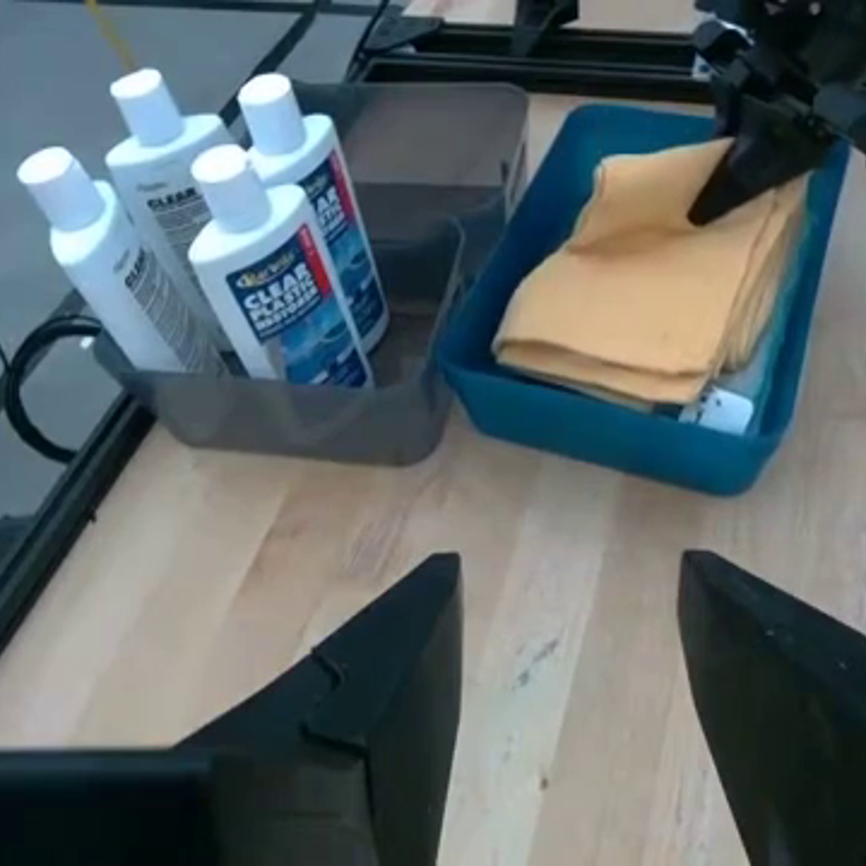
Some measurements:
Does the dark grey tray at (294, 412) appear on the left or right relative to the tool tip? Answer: left
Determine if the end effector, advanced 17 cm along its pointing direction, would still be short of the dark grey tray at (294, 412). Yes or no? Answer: yes
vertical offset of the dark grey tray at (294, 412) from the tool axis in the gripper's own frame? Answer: down 7.6 cm
